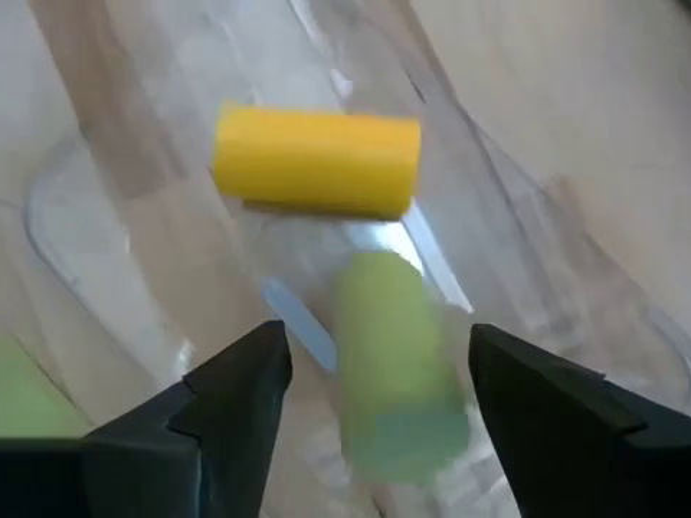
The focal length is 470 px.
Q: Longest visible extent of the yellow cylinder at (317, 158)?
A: 6.3 cm
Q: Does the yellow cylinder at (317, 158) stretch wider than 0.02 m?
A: yes
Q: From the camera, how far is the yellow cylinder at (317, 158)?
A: 14.4 cm
